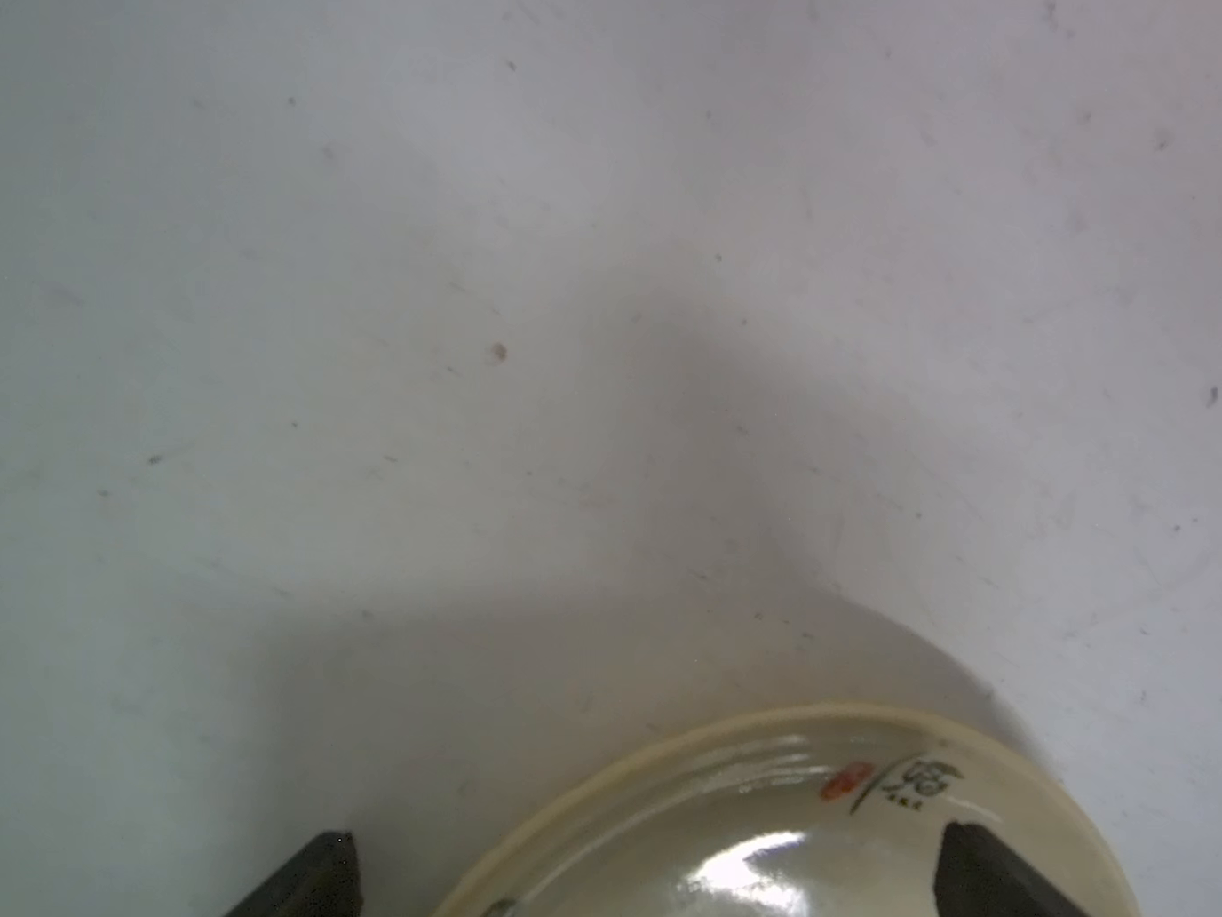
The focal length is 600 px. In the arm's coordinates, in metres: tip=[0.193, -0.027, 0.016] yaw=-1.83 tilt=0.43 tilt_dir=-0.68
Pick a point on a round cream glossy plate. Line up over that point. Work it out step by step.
Round cream glossy plate: at (708, 909)
Spot straight below the gripper: (638, 835)
Offset right in the picture ≈ 0.013 m
Offset up in the picture ≈ -0.014 m
Picture right, in the arm's axes = (cos(yaw), sin(yaw)) = (cos(-1.83), sin(-1.83)) = (-0.256, -0.967)
Picture up, in the arm's axes = (-sin(yaw), cos(yaw)) = (0.967, -0.256)
Move = offset right × picture right + offset up × picture up = 0.013 × (-0.256, -0.967) + (-0.014) × (0.967, -0.256) = (-0.017, -0.009) m
Target = tip + move = (0.193, -0.027) + (-0.017, -0.009) = (0.176, -0.036) m
Distance to move = √((-0.017)² + (-0.009)²) = 0.019 m
Lined up already (within 0.02 m)? 0.019 < 0.02, so yes
